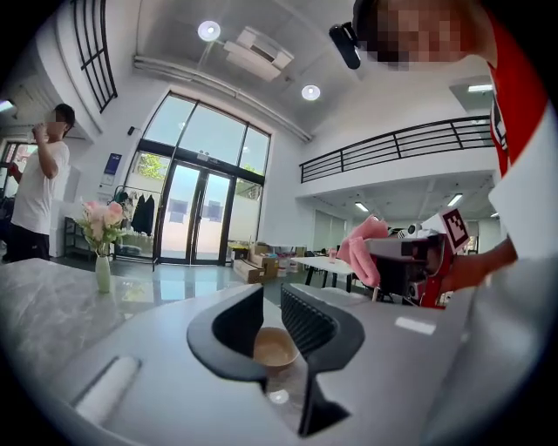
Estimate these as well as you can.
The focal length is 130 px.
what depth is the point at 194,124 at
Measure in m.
Approx. 2.710 metres.
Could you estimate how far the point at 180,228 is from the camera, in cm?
Approx. 259.7 centimetres.
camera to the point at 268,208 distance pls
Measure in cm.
Approx. 374.7 centimetres.
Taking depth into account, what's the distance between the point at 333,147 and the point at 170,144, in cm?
Approx. 445.8 centimetres.
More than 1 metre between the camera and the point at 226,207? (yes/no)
Yes.
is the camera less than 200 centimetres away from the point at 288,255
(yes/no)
No.
